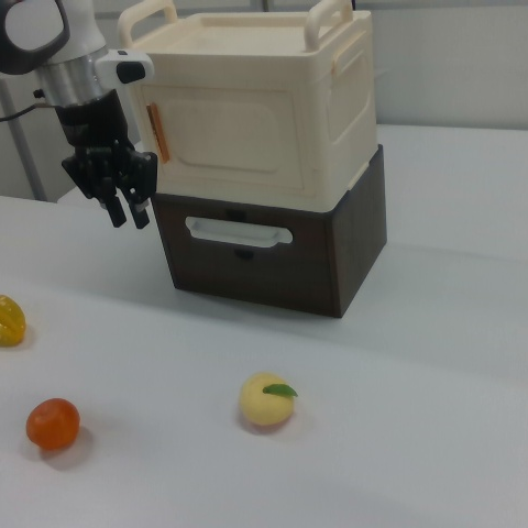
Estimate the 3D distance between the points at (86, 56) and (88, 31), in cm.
2.8
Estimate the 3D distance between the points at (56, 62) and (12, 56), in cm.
9.2
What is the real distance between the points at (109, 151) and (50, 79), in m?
0.109
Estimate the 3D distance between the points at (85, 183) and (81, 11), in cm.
22.4
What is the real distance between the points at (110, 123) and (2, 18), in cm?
18.0
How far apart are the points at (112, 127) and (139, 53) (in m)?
0.093
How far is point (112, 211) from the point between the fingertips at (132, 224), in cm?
3.1
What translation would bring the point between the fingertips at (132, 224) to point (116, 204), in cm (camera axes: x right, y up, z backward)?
-2.1, 2.7, 0.6
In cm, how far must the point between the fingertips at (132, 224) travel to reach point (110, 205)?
3.9
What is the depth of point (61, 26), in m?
0.692
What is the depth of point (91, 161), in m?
0.828
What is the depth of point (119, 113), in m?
0.803
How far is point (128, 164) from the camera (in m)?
0.824
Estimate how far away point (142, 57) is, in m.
0.776
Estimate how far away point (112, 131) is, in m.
0.795
